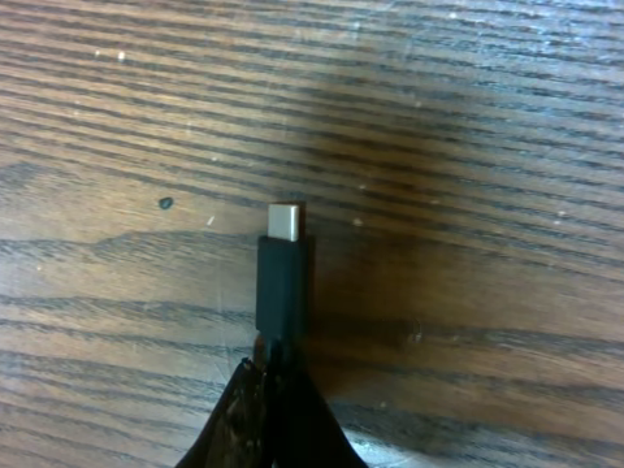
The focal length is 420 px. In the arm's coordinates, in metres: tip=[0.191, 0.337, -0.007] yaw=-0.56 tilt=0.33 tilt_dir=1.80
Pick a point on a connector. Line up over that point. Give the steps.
Connector: at (284, 265)
Going straight down, the gripper lands at: (285, 381)
Error right in the picture ≈ 0.003 m
Error up in the picture ≈ 0.030 m
Picture right, in the arm's axes = (cos(yaw), sin(yaw)) = (cos(-0.56), sin(-0.56)) = (0.847, -0.531)
Picture up, in the arm's axes = (-sin(yaw), cos(yaw)) = (0.531, 0.847)
Move = error right · picture right + error up · picture up = 0.003 · (0.847, -0.531) + 0.030 · (0.531, 0.847) = (0.018, 0.024) m
Goal = tip + move = (0.191, 0.337) + (0.018, 0.024) = (0.209, 0.361) m
Length of the move = √(0.018² + 0.024²) = 0.030 m
Already lined up (within 0.02 m)? 0.030 ≥ 0.02, so no
